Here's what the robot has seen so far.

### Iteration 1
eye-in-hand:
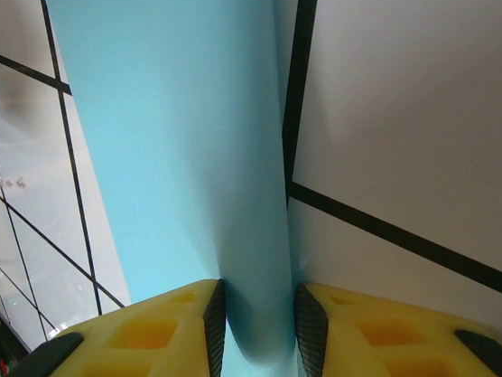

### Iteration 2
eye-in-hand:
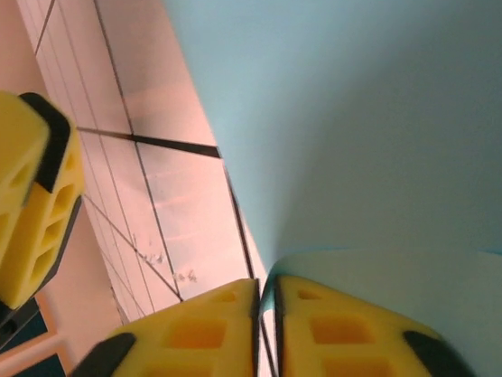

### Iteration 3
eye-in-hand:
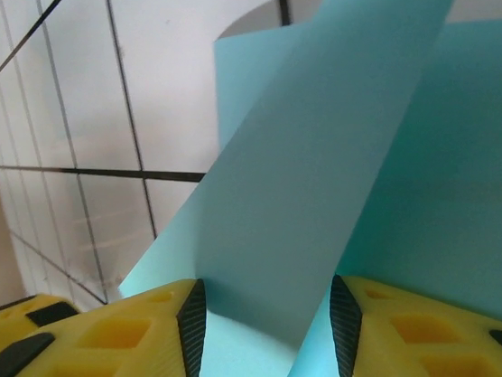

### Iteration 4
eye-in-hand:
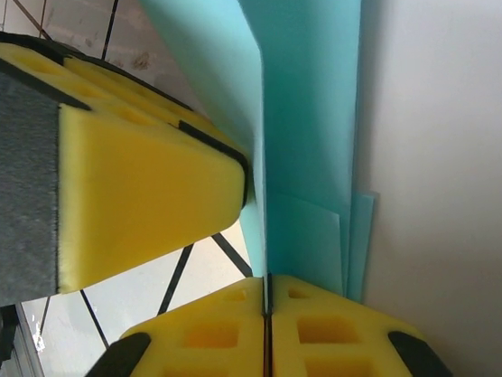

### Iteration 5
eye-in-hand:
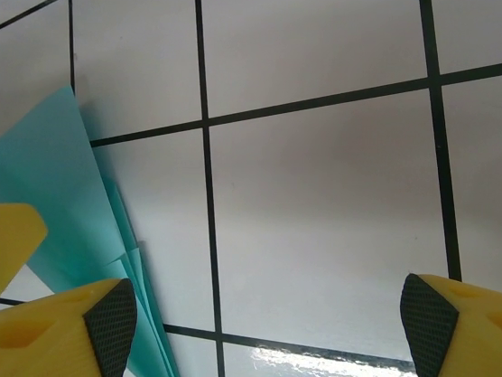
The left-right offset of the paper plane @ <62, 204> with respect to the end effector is 0.120 meters left.
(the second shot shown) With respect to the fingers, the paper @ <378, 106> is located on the right.
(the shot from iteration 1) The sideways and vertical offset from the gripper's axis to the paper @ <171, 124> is 0.026 meters left and 0.039 meters up.
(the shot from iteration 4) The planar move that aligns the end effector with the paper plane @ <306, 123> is 0.009 meters right and 0.043 meters up.
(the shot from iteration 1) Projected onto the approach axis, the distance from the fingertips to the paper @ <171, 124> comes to 0.023 meters.
